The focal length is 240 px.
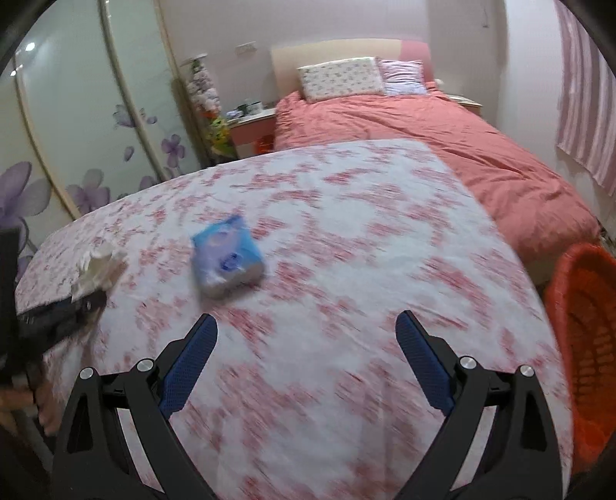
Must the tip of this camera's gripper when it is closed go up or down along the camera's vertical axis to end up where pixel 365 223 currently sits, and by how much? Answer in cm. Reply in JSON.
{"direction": "up", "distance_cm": 6.1}

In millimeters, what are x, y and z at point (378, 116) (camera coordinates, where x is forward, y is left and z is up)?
(1199, -414, 785)

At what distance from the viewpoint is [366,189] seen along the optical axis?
25.2 centimetres

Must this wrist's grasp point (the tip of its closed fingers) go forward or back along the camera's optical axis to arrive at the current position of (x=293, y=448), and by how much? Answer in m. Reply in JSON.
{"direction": "back", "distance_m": 0.029}

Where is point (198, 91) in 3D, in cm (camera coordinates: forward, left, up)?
(157.2, 96.1, 138.7)

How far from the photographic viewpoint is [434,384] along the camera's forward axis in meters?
0.068

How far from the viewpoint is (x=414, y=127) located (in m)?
1.078

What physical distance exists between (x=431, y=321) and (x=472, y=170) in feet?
2.866

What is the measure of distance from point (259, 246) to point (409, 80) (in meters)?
2.219

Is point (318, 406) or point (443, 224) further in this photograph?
point (443, 224)

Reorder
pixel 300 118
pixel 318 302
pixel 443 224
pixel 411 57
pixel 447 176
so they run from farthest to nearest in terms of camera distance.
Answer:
pixel 411 57 > pixel 300 118 > pixel 447 176 > pixel 443 224 > pixel 318 302

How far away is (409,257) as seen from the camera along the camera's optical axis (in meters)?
0.180

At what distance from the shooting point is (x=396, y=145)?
32.6 cm

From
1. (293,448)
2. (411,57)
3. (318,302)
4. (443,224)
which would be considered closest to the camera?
(293,448)

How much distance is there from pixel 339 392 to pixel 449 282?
113 millimetres

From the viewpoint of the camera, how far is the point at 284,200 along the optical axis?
26.0 centimetres

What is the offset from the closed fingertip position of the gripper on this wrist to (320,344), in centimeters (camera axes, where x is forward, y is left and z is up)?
(1.6, -0.7, -2.4)

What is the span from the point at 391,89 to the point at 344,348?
2142 millimetres

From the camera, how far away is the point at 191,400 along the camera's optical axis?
0.124 metres

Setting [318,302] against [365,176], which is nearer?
[318,302]

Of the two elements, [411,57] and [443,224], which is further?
[411,57]

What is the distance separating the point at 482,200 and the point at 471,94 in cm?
238.7

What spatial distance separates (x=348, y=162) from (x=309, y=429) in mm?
300

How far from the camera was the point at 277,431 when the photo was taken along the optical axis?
0.357ft

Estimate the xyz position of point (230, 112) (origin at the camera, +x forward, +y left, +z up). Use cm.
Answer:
(178.9, 69.5, 123.5)

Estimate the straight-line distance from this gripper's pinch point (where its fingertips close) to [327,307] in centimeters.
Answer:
3.6

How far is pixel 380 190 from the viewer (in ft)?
0.814
